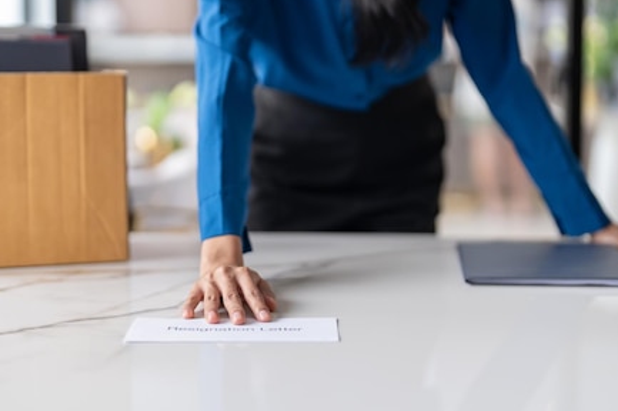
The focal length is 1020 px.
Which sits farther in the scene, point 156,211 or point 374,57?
point 156,211

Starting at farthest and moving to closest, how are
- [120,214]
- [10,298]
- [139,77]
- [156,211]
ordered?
[139,77]
[156,211]
[120,214]
[10,298]

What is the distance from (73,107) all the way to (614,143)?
90.4 inches

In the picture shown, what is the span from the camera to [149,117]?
9.40ft

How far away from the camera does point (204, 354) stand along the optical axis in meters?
0.82

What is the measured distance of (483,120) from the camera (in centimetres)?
324

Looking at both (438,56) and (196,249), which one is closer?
(196,249)

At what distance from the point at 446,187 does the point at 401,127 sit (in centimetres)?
175

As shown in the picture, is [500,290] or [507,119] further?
[507,119]

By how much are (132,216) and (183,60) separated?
2.77 feet

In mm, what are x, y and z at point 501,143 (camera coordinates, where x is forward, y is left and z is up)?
(3368, -636, 205)

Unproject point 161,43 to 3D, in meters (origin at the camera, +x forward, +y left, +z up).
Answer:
(3.19, 0.46, 0.51)

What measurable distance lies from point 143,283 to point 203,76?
270 mm

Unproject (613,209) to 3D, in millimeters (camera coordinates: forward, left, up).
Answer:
(3204, -953, -11)

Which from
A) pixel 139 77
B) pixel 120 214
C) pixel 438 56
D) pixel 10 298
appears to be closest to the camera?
pixel 10 298

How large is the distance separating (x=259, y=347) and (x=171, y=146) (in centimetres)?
203

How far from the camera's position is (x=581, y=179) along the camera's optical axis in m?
1.36

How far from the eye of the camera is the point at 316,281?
1103 mm

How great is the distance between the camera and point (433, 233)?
176 cm

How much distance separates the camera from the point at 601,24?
3.12 m

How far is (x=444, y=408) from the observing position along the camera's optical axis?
2.26 feet

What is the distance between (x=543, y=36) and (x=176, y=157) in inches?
50.8

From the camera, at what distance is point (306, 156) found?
5.42 ft
